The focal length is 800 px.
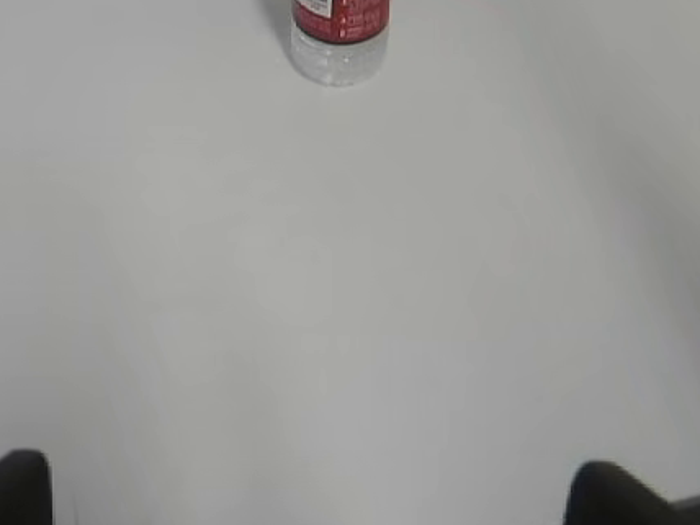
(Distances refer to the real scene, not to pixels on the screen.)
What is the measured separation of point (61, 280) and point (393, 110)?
0.23 metres

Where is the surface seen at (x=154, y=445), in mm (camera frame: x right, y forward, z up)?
(-90, 364, -84)

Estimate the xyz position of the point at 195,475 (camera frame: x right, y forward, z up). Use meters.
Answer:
(-0.070, 0.357, -0.096)

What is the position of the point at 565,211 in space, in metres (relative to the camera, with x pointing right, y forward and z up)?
(0.121, 0.465, 0.028)

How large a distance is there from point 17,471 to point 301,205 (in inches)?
14.37

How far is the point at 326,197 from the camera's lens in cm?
46.4

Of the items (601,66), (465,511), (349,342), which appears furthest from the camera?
(601,66)

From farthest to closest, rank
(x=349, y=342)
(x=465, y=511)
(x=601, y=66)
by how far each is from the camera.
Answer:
(x=601, y=66), (x=349, y=342), (x=465, y=511)

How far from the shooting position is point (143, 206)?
1.482ft

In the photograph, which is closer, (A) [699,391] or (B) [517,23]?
(A) [699,391]

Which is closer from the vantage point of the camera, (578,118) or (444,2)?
(578,118)

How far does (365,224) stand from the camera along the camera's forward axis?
0.45m

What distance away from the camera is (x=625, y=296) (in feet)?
1.41

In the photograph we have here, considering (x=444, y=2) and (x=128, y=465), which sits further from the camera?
(x=444, y=2)

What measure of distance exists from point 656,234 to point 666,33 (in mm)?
185

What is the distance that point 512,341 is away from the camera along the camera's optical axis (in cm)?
41.0

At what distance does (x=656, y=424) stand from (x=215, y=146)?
0.936 feet

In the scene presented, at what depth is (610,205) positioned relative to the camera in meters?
0.47

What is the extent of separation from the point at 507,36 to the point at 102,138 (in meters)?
0.28

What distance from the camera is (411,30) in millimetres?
562

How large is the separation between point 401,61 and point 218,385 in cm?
26.7

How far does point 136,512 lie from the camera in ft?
1.13

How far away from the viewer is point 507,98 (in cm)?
52.2
